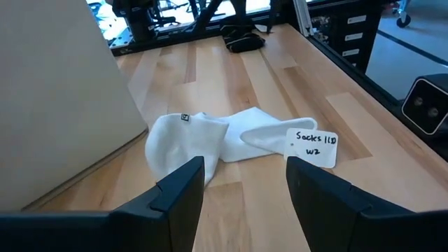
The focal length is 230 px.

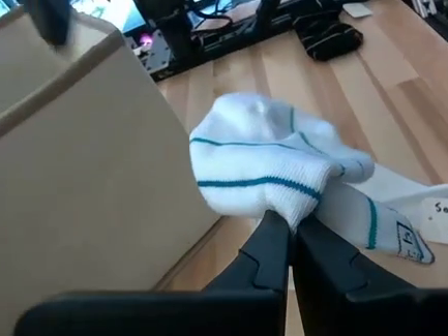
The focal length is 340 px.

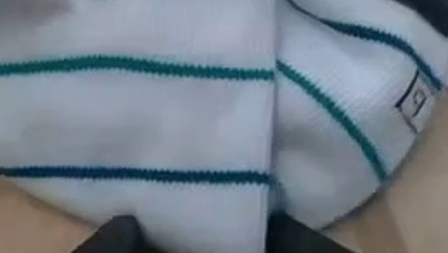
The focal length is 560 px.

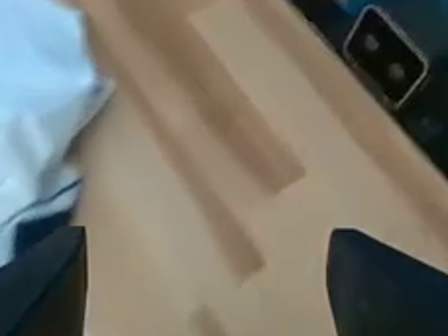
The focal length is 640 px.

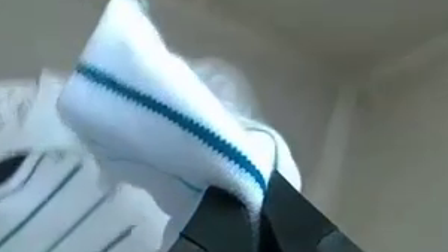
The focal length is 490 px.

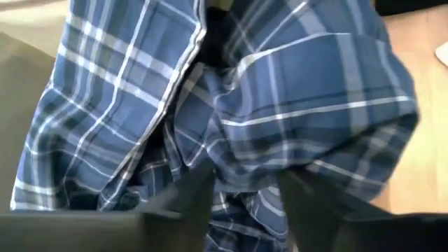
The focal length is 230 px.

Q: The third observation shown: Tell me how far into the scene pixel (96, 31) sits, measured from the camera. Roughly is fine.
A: 89 millimeters.
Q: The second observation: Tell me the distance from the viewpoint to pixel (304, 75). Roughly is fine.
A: 463 millimeters.
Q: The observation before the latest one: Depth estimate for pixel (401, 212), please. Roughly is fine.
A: 267 millimeters.
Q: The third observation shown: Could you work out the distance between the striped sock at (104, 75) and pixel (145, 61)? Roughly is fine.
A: 7 millimeters.
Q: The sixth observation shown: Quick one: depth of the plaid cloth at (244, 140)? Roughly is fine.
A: 93 millimeters.
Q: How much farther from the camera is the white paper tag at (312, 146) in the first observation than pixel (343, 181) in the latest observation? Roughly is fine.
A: 125 millimeters.
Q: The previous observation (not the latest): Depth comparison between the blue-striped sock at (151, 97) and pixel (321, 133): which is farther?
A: Pixel (321, 133).
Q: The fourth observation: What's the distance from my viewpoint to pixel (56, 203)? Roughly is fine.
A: 295 millimeters.
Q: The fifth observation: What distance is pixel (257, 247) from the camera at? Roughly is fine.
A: 81 millimeters.
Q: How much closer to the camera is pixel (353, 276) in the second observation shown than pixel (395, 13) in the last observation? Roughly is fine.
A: 216 millimeters.
